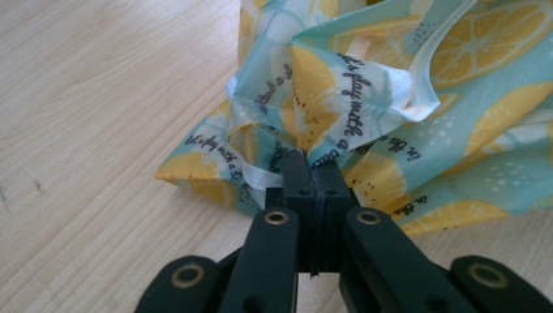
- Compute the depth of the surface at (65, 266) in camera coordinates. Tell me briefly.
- It's 155 millimetres away.
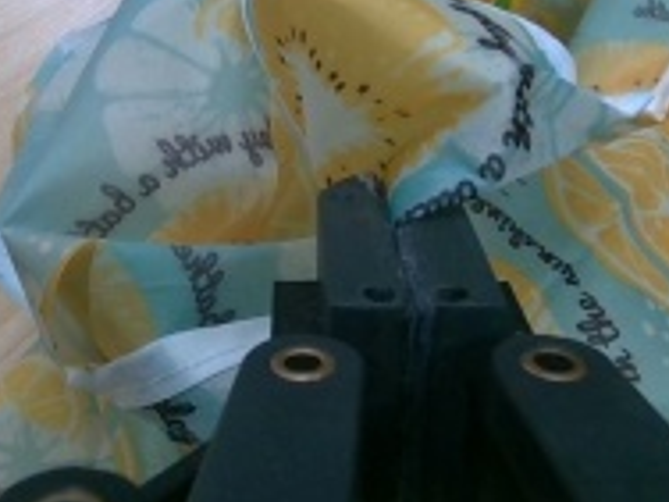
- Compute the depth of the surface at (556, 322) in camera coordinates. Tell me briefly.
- It's 136 millimetres away.
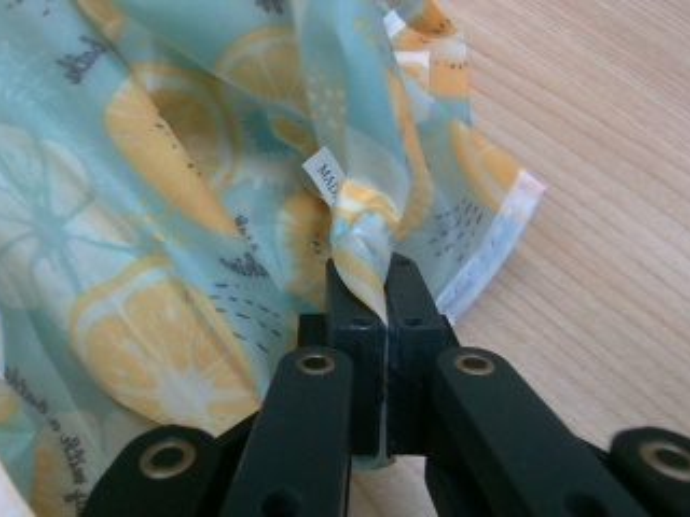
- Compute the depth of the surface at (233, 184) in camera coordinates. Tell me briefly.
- It's 116 millimetres away.
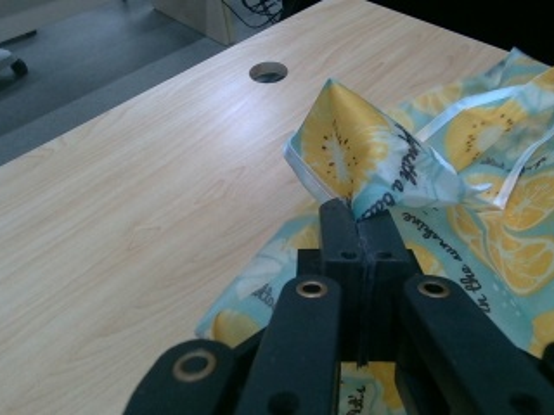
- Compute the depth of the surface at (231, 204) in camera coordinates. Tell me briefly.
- It's 350 millimetres away.
